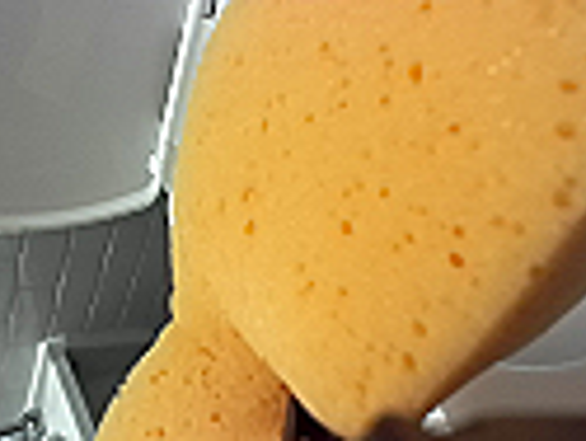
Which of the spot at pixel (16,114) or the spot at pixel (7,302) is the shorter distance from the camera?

the spot at pixel (16,114)

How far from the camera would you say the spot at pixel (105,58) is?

38 cm

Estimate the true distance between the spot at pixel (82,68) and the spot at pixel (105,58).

2 cm

